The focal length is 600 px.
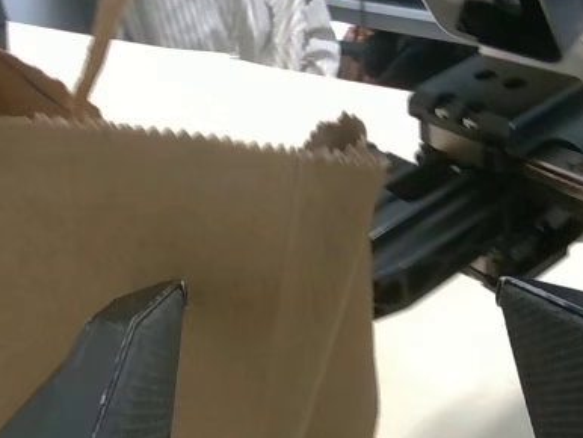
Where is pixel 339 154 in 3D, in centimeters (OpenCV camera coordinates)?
(0.7, -1.0, 9.5)

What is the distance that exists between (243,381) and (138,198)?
3.9 cm

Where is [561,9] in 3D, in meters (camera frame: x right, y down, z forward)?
(0.059, -0.046, 0.134)

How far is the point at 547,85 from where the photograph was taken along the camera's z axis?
15.4cm

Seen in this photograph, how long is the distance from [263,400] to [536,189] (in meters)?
0.085

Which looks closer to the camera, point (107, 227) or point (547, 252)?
point (107, 227)

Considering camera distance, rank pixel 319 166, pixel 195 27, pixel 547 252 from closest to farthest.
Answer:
pixel 319 166
pixel 547 252
pixel 195 27

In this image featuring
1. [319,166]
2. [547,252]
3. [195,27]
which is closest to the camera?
[319,166]

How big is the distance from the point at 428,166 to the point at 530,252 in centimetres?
3.5

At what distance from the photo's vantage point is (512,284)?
0.098 metres

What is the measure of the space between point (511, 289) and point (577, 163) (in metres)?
0.058

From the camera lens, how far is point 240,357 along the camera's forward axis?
109 mm

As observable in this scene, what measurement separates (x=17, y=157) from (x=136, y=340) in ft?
0.156

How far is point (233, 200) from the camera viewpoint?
0.099 meters

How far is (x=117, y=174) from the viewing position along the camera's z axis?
101 mm

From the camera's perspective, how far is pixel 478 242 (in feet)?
0.494

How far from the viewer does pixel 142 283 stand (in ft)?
0.347

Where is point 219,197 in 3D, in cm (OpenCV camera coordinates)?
(-1.2, -0.4, 9.9)

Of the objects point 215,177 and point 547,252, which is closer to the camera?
point 215,177

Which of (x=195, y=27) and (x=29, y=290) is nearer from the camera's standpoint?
(x=29, y=290)

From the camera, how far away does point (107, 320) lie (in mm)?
77

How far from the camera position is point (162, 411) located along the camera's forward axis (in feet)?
0.271
